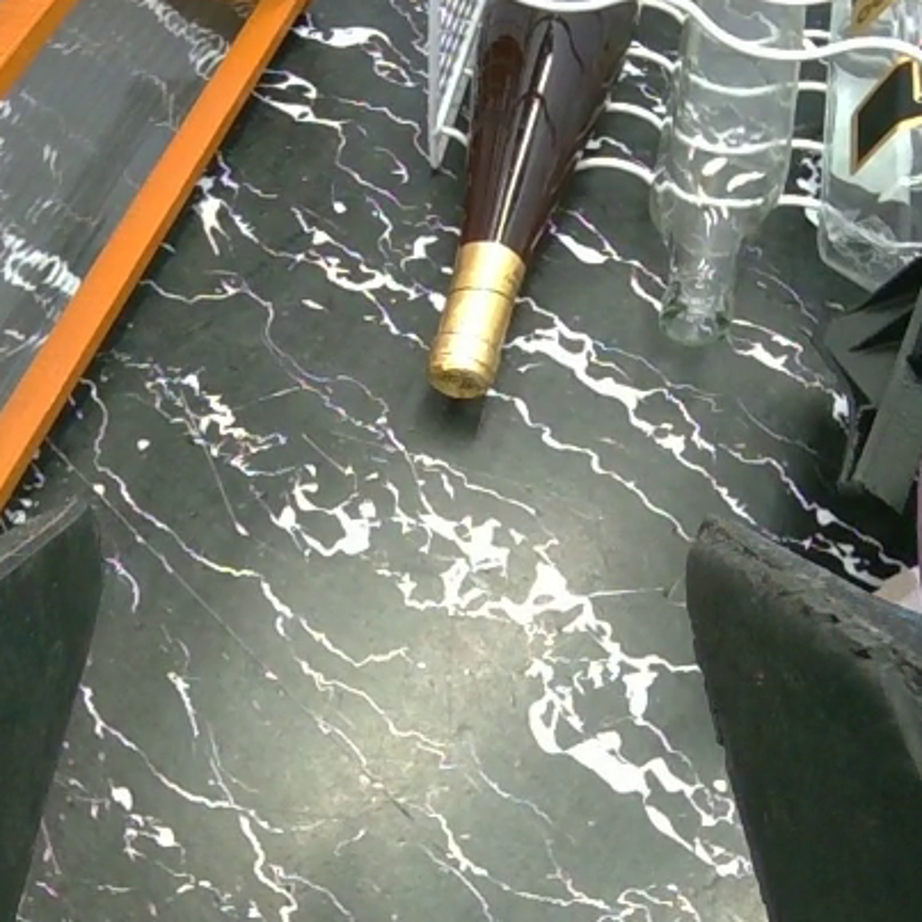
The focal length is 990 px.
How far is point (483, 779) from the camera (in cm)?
36.9
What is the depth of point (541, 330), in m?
0.460
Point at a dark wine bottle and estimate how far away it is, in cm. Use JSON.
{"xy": [545, 53], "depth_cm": 45.1}
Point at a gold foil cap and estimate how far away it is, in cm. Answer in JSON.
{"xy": [479, 307], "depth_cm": 41.3}
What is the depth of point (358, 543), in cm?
41.3
